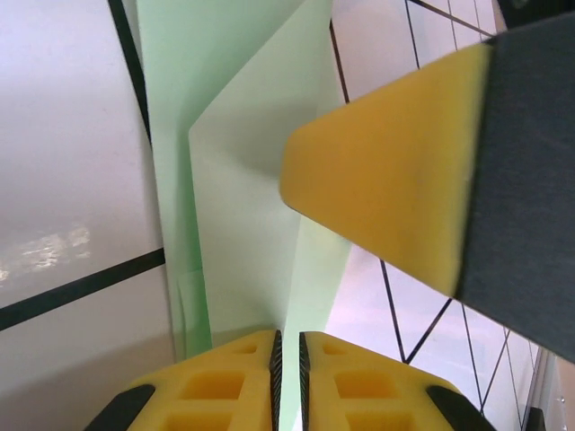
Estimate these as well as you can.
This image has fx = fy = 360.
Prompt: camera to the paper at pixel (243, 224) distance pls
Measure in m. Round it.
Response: around 0.11 m

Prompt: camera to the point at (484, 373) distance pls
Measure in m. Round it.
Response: around 0.28 m

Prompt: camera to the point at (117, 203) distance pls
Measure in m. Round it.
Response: around 0.08 m

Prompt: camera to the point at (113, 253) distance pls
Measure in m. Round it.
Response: around 0.08 m

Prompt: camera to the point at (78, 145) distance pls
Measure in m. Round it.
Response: around 0.08 m

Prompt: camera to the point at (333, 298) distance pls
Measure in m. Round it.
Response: around 0.14 m

